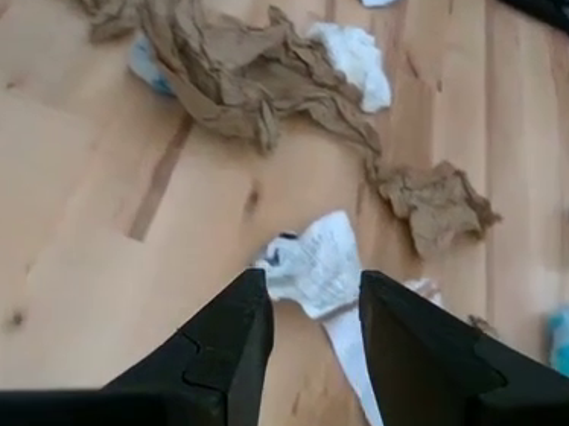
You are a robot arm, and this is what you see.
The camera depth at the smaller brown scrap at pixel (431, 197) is 346 millimeters.
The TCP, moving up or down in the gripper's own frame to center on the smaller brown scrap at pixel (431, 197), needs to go 54 millimeters down.
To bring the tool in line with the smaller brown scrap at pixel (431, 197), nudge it right.
